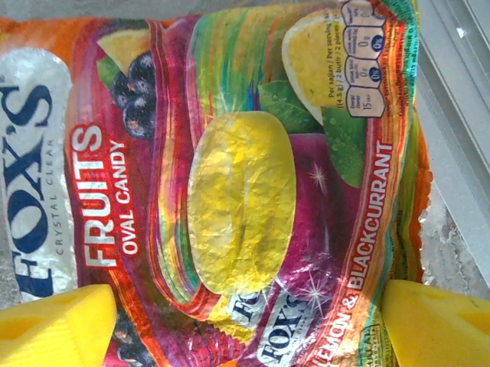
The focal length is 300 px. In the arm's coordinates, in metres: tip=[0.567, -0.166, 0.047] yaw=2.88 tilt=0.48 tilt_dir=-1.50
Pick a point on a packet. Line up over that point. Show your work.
Packet: pixel (222, 166)
Spot straight below the gripper: (249, 296)
Offset right in the image ≈ -0.005 m
Offset up in the image ≈ 0.040 m
Image right, in the arm's axes = (cos(yaw), sin(yaw)) = (cos(2.88), sin(2.88)) = (-0.966, 0.259)
Image up, in the arm's axes = (-sin(yaw), cos(yaw)) = (-0.259, -0.966)
Move = offset right · image right + offset up · image up = -0.005 · (-0.966, 0.259) + 0.040 · (-0.259, -0.966) = (-0.006, -0.040) m
Target = tip + move = (0.567, -0.166) + (-0.006, -0.040) = (0.561, -0.206) m
Distance to move = √((-0.006)² + (-0.040)²) = 0.040 m
Lined up to begin with (within 0.02 m)? 0.040 ≥ 0.02, so no
